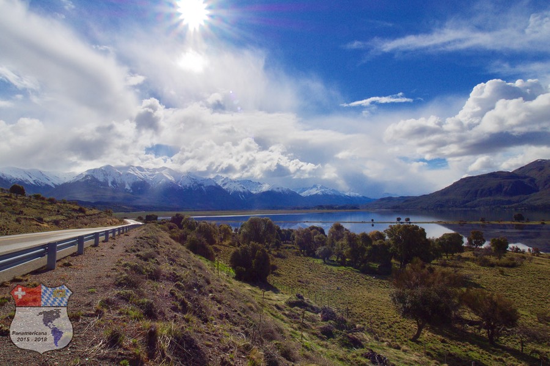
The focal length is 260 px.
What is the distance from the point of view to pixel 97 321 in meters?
5.79

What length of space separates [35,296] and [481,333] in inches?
1255

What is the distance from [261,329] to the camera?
1103cm

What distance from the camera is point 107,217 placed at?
5266 cm

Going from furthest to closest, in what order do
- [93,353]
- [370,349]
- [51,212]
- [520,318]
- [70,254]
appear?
[51,212], [520,318], [370,349], [70,254], [93,353]

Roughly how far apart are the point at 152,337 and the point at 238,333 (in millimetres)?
4167

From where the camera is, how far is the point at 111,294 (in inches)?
289

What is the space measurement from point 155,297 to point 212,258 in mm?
30792

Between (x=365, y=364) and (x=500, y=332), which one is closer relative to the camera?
(x=365, y=364)

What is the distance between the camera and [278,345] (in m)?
9.77

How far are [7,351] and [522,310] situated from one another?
137ft

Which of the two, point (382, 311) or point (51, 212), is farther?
point (51, 212)

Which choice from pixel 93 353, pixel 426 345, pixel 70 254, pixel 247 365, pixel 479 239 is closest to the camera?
pixel 93 353

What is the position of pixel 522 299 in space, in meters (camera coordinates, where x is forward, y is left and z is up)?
(33.31, -31.27, -14.69)

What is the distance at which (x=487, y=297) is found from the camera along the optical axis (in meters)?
22.9

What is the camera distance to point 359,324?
70.8 feet

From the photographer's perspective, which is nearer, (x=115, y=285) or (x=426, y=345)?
(x=115, y=285)

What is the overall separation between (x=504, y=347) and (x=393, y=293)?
28.2 ft

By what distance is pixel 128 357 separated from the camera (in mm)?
5105

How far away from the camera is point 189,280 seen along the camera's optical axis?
41.0 feet

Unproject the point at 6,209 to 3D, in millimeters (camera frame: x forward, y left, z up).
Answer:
(30641, 31254, -3058)

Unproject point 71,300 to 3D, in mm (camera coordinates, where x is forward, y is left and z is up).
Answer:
(6578, 5076, -2947)

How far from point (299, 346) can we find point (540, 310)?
110 ft
